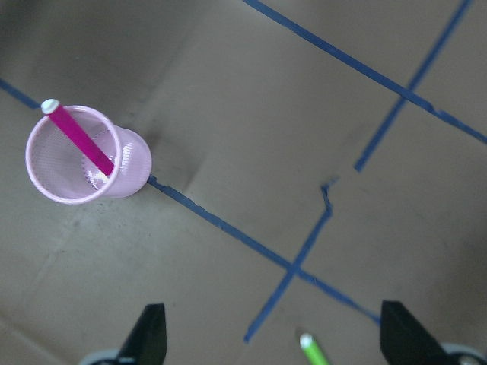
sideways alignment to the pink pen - Left: 0.180 m
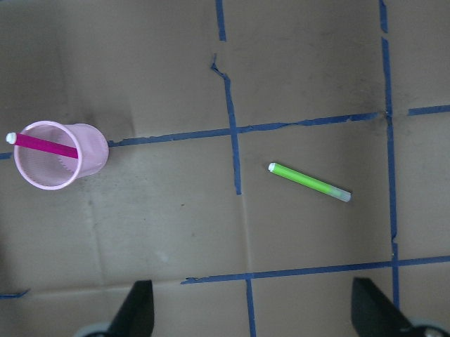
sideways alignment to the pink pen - Left: 0.274 m
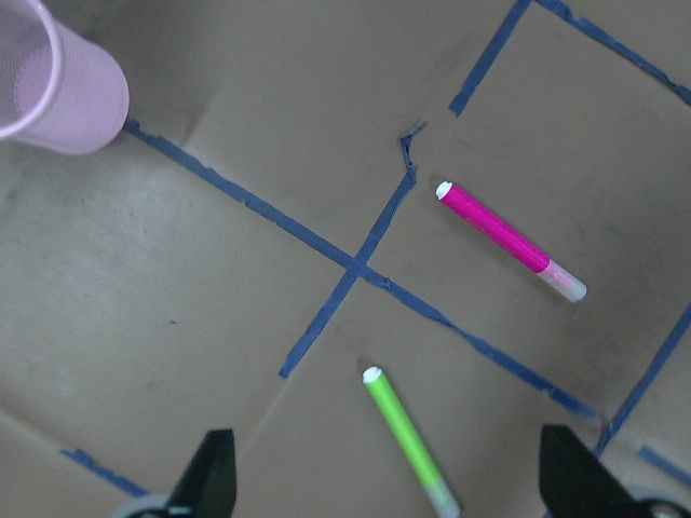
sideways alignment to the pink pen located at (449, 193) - Right: 0.062 m
